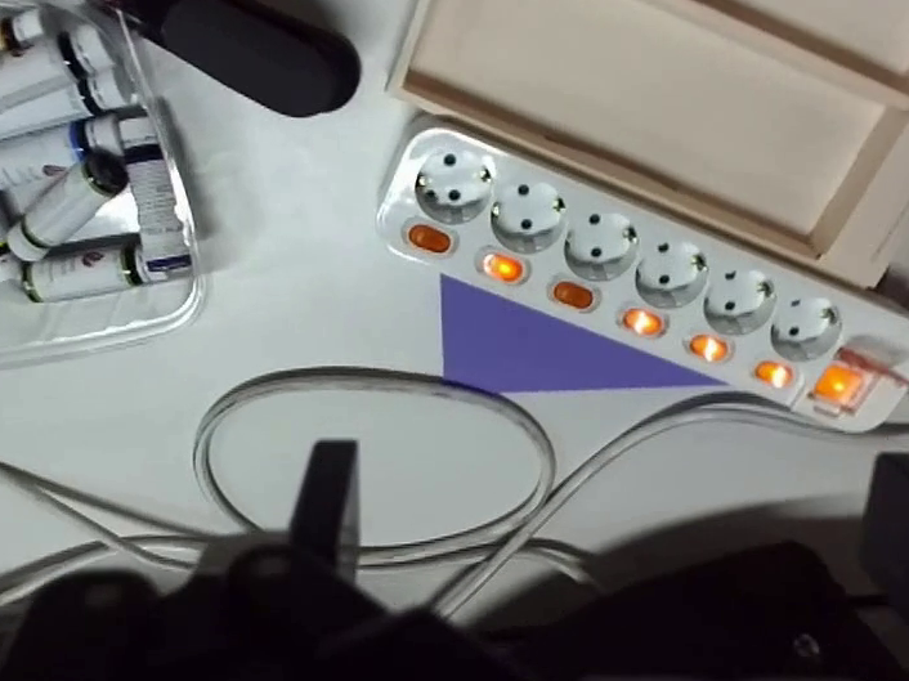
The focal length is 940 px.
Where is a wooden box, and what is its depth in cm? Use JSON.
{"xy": [752, 57], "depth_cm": 48.4}
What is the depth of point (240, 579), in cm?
11.2
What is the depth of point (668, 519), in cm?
62.4
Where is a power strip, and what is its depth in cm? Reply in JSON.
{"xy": [495, 218], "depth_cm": 49.7}
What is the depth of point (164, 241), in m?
0.491
